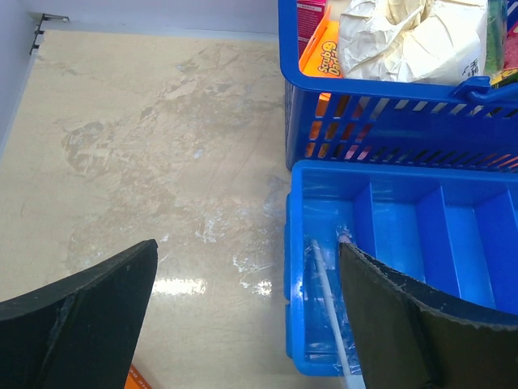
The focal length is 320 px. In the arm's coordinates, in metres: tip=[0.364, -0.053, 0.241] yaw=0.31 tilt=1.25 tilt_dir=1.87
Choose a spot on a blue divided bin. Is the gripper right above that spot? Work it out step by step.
Blue divided bin: at (441, 226)
Spot straight below the gripper: (244, 298)
Error right in the image: about 0.216 m
Error up in the image: about 0.072 m
Image right, in the arm's axes = (cos(yaw), sin(yaw)) = (cos(0.31), sin(0.31)) = (0.952, 0.305)
Image up, in the arm's axes = (-sin(yaw), cos(yaw)) = (-0.305, 0.952)
Move = error right * image right + error up * image up = 0.216 * (0.952, 0.305) + 0.072 * (-0.305, 0.952) = (0.184, 0.134) m
Target = tip + move = (0.364, -0.053) + (0.184, 0.134) = (0.548, 0.081) m
Distance to move = sqrt(0.184^2 + 0.134^2) = 0.228 m
Lined up (within 0.02 m)? 0.228 >= 0.02, so no
